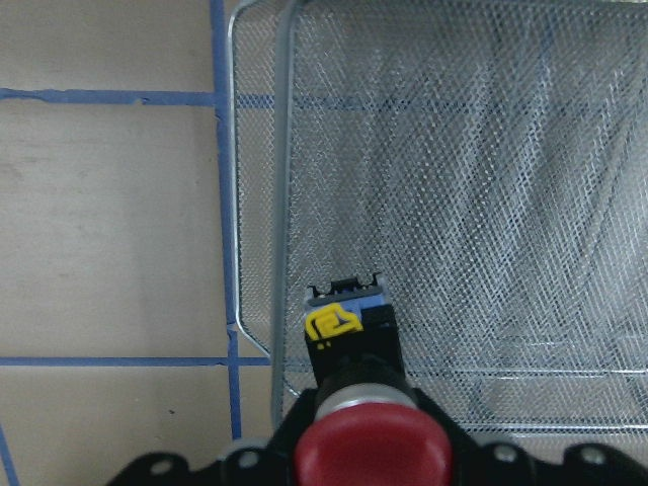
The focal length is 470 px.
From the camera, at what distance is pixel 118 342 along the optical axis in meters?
0.43

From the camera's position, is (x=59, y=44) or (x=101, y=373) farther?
(x=101, y=373)

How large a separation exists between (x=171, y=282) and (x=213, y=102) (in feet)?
0.52

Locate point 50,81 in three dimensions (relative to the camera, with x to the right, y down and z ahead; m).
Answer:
(-0.202, -0.115, 0.337)

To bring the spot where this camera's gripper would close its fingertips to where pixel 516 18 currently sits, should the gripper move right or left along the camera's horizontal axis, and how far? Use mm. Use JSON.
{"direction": "right", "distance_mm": 96}

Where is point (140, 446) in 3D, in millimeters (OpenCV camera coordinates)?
(-194, 211, 478)

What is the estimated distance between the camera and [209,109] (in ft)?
1.15

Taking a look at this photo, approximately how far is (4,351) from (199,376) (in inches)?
7.01

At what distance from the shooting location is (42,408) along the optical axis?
45.5 centimetres

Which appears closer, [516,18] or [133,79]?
[516,18]

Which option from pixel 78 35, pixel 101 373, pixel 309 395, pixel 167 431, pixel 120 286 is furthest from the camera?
pixel 167 431

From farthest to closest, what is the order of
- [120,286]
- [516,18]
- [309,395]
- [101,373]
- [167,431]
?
[167,431], [101,373], [120,286], [516,18], [309,395]

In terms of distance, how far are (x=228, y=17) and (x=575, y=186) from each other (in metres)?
0.26

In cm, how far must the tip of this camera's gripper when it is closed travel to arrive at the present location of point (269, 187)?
24.5

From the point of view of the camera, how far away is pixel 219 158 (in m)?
0.36

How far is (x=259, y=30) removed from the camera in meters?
0.33

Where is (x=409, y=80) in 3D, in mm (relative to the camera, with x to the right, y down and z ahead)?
(52, -105, 306)

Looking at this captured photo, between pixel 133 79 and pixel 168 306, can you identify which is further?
pixel 168 306

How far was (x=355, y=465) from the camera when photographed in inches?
4.41

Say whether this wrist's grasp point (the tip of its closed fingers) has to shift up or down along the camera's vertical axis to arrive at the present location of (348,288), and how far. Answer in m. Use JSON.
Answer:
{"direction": "up", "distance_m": 0.042}

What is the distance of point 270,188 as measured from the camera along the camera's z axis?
1.229 feet

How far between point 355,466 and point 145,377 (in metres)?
0.39

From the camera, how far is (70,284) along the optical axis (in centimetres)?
40.3

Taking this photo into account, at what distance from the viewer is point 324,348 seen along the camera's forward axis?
0.16 m

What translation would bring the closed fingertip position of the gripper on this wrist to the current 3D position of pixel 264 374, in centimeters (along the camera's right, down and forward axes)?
(-7.3, 6.9, 29.0)

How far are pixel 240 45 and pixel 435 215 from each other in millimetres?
183

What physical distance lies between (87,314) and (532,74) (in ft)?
1.31
